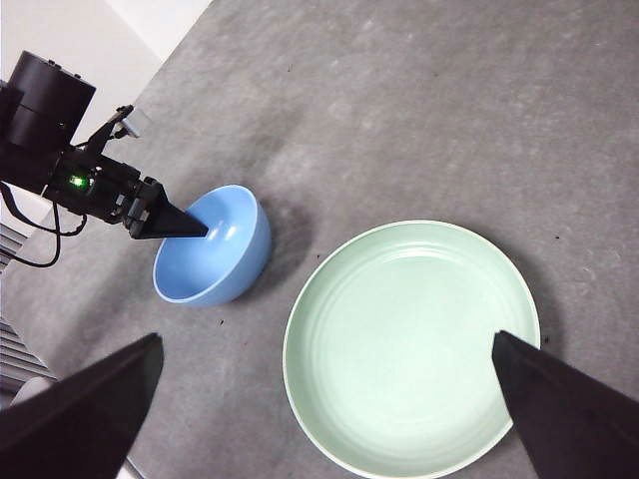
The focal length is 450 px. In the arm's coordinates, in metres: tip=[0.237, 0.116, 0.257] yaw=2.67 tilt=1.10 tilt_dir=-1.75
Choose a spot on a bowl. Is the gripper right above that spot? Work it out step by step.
Bowl: pixel (215, 249)
Where the gripper would land: below the picture
Offset right in the picture ≈ -0.248 m
Offset up in the picture ≈ 0.240 m
Picture right, in the arm's axes = (cos(yaw), sin(yaw)) = (cos(2.67), sin(2.67)) = (-0.891, 0.454)
Picture up, in the arm's axes = (-sin(yaw), cos(yaw)) = (-0.454, -0.891)
Move = offset right × picture right + offset up × picture up = -0.248 × (-0.891, 0.454) + 0.240 × (-0.454, -0.891) = (0.112, -0.326) m
Target = tip + move = (0.237, 0.116) + (0.112, -0.326) = (0.349, -0.210) m
Length of the move = √(0.112² + (-0.326)²) = 0.345 m
Lined up (within 0.02 m)? 0.345 ≥ 0.02, so no
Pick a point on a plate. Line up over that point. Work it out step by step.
Plate: pixel (409, 343)
Where the gripper would land: below the picture
Offset right in the picture ≈ -0.048 m
Offset up in the picture ≈ 0.100 m
Picture right, in the arm's axes = (cos(yaw), sin(yaw)) = (cos(2.67), sin(2.67)) = (-0.891, 0.454)
Picture up, in the arm's axes = (-sin(yaw), cos(yaw)) = (-0.454, -0.891)
Move = offset right × picture right + offset up × picture up = -0.048 × (-0.891, 0.454) + 0.100 × (-0.454, -0.891) = (-0.003, -0.111) m
Target = tip + move = (0.237, 0.116) + (-0.003, -0.111) = (0.234, 0.005) m
Length of the move = √((-0.003)² + (-0.111)²) = 0.111 m
Already lined up (within 0.02 m)? 0.111 ≥ 0.02, so no
